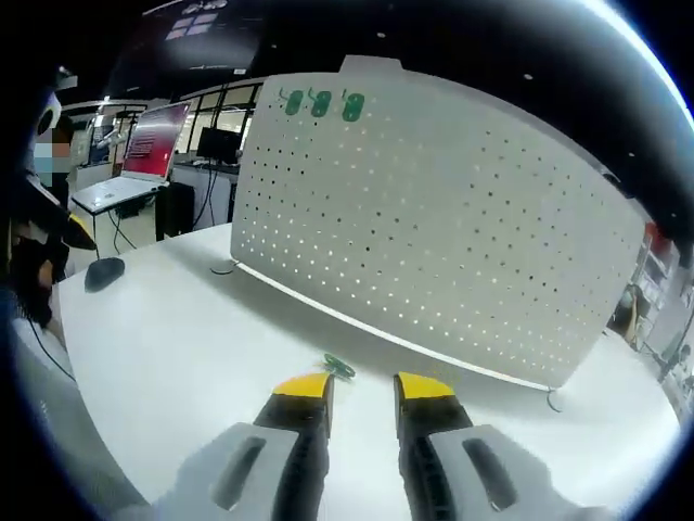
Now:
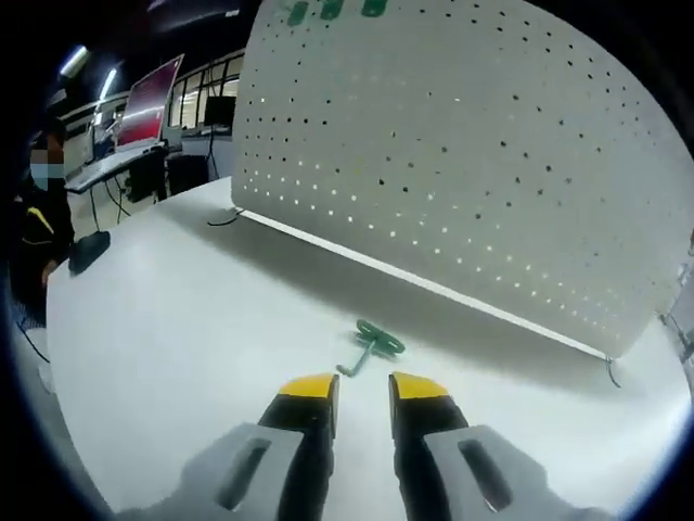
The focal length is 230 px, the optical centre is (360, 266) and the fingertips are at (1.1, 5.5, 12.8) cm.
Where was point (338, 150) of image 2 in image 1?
[320, 228]
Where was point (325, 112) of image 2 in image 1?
[315, 195]
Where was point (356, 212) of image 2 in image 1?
[330, 278]
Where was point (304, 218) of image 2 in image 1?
[289, 278]
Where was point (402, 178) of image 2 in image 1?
[376, 252]
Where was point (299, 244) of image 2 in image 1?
[285, 298]
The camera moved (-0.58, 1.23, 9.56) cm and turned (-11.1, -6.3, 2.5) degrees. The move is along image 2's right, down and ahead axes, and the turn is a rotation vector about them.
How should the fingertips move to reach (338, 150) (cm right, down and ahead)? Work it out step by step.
In image 1: (320, 228)
Lens distortion: too large to triangulate
Estimated depth ≈ 22.3 cm
Right of the camera ≈ -2.3 cm
Down from the camera ≈ -12.5 cm
From the fingertips = (right, down, depth) - fingertips = (-2.3, -12.5, 22.3) - (1.1, 5.5, 12.8) = (-3.4, -18.0, 9.5) cm
Is that point where the fingertips would close? no
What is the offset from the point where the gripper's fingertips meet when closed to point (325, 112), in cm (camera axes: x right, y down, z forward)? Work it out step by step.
In image 1: (315, 195)
Lens distortion: too large to triangulate
Estimated depth ≈ 20.5 cm
Right of the camera ≈ -3.8 cm
Down from the camera ≈ -16.6 cm
From the fingertips = (right, down, depth) - fingertips = (-3.8, -16.6, 20.5) - (1.1, 5.5, 12.8) = (-4.9, -22.1, 7.7) cm
Is that point where the fingertips would close? no
